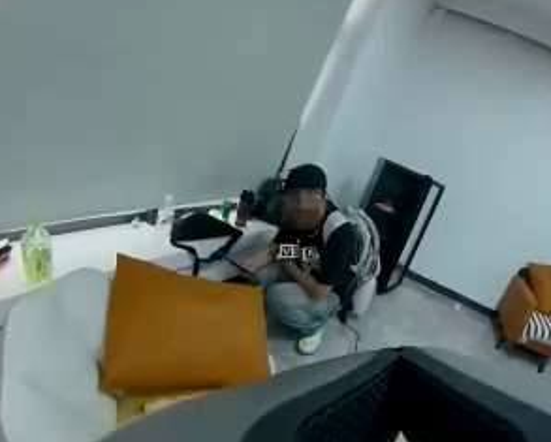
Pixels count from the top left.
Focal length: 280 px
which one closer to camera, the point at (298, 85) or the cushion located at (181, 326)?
the cushion located at (181, 326)
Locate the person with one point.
(305, 273)
